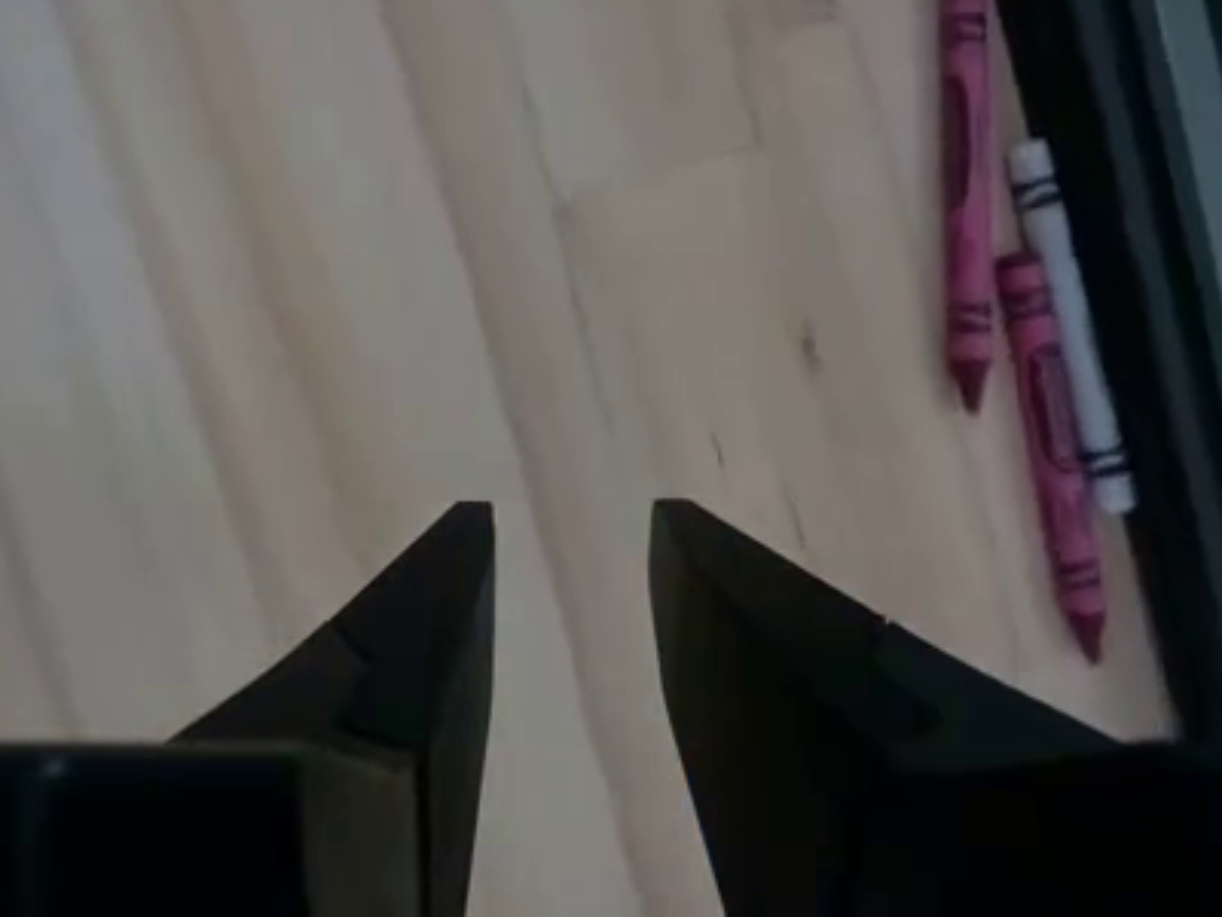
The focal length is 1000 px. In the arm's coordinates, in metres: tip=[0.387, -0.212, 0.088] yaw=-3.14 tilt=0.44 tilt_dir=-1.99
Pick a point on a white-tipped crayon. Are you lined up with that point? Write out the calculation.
White-tipped crayon: pixel (1034, 172)
Going straight down, the gripper lands at: (454, 483)
Gap right in the picture ≈ 0.123 m
Gap up in the picture ≈ 0.066 m
Picture right, in the arm's axes = (cos(yaw), sin(yaw)) = (cos(-3.14), sin(-3.14)) = (-1.000, -0.002)
Picture up, in the arm's axes = (-sin(yaw), cos(yaw)) = (0.002, -1.000)
Move = gap right × picture right + gap up × picture up = 0.123 × (-1.000, -0.002) + 0.066 × (0.002, -1.000) = (-0.123, -0.066) m
Goal = tip + move = (0.387, -0.212) + (-0.123, -0.066) = (0.264, -0.278) m
Length of the move = √((-0.123)² + (-0.066)²) = 0.140 m
Lined up (within 0.02 m)? 0.140 ≥ 0.02, so no
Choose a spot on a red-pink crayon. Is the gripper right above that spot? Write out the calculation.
Red-pink crayon: pixel (1018, 270)
Going straight down, the gripper lands at: (454, 483)
Gap right in the picture ≈ 0.120 m
Gap up in the picture ≈ 0.045 m
Picture right, in the arm's axes = (cos(yaw), sin(yaw)) = (cos(-3.14), sin(-3.14)) = (-1.000, -0.002)
Picture up, in the arm's axes = (-sin(yaw), cos(yaw)) = (0.002, -1.000)
Move = gap right × picture right + gap up × picture up = 0.120 × (-1.000, -0.002) + 0.045 × (0.002, -1.000) = (-0.120, -0.045) m
Goal = tip + move = (0.387, -0.212) + (-0.120, -0.045) = (0.267, -0.257) m
Length of the move = √((-0.120)² + (-0.045)²) = 0.128 m
Lined up (within 0.02 m)? 0.128 ≥ 0.02, so no
